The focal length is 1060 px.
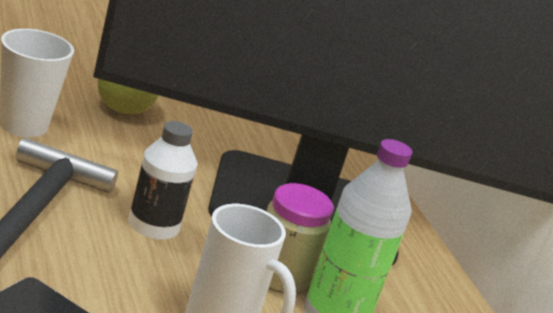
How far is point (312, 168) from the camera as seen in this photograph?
1.227 metres

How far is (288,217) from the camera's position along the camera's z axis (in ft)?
3.413

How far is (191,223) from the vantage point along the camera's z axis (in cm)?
115.0

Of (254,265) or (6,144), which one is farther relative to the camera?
(6,144)

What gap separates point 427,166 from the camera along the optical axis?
3.954 ft

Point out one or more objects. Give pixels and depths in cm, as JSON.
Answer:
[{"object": "bottle", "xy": [361, 244], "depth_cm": 99.8}, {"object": "jar", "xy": [301, 232], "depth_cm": 104.2}, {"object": "mug", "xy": [238, 277], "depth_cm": 94.5}]

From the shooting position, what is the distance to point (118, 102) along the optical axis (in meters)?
1.298

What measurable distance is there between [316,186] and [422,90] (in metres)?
0.172

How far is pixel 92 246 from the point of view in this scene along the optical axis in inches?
41.85

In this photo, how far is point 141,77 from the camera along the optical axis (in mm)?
1179

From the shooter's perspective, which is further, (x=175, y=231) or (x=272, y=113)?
(x=272, y=113)

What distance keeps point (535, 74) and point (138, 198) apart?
1.457ft

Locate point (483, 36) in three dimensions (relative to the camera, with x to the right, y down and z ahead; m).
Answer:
(0.220, -0.127, 1.131)

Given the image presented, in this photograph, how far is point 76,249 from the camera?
1.050 meters

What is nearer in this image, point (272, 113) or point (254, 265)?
point (254, 265)

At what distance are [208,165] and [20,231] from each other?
307mm

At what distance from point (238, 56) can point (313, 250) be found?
9.47 inches

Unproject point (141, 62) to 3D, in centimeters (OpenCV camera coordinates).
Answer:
(-14.9, -10.5, 117.0)
